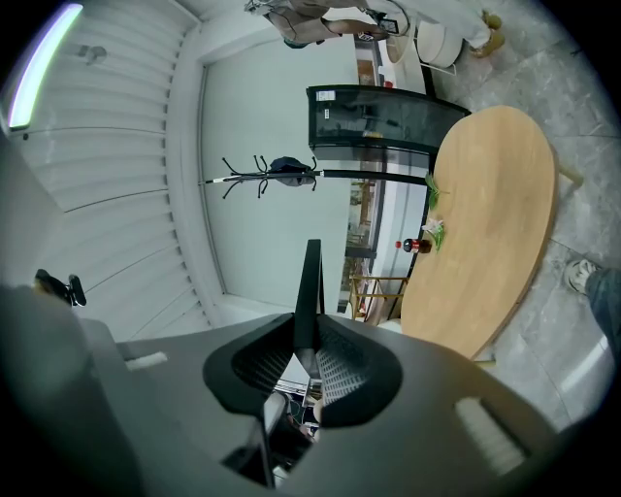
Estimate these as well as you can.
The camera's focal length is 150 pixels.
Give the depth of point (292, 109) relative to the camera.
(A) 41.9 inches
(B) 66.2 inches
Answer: A
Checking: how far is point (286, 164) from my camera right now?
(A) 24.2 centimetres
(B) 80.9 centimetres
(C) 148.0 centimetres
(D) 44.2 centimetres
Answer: B
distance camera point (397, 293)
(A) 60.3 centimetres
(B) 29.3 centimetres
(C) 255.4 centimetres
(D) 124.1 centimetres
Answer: D
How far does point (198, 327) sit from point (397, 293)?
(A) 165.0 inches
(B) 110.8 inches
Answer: B
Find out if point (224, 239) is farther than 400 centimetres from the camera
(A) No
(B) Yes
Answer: A
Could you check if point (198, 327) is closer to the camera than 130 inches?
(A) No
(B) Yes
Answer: B
